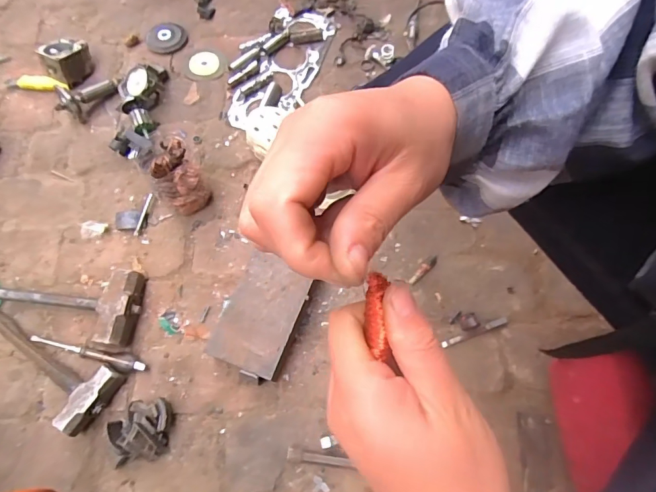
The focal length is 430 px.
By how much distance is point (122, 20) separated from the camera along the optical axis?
0.954 m

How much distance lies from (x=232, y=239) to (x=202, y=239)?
2.26 inches

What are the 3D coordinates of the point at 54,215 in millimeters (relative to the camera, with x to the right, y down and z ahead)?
(-517, -58, 805)

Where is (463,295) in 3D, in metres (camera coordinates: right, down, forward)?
(0.242, 0.089, 0.761)

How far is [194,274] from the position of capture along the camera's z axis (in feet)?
2.511

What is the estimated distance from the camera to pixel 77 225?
0.797 m

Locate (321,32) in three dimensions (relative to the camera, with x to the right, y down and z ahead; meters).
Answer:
(-0.015, -0.468, 0.934)

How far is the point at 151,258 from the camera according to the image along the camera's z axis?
0.776m

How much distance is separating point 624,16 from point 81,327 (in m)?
0.823

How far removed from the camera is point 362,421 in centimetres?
17.7

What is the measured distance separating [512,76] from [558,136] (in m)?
0.046

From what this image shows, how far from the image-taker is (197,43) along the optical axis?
3.026 feet

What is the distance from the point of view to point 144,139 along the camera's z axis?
2.700ft

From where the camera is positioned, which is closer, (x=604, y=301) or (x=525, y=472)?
(x=604, y=301)

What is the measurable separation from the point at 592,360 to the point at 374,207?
51.2 centimetres

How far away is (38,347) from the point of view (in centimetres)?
71.4

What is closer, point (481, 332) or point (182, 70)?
point (481, 332)

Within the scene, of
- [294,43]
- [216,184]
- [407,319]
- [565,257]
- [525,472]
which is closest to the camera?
[407,319]

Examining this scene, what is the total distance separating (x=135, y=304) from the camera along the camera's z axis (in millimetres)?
732

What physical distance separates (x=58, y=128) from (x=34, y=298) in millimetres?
360

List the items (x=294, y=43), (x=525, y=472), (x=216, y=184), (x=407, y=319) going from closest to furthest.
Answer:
(x=407, y=319), (x=525, y=472), (x=216, y=184), (x=294, y=43)

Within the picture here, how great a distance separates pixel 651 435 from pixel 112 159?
922 millimetres

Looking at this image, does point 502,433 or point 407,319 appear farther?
point 502,433
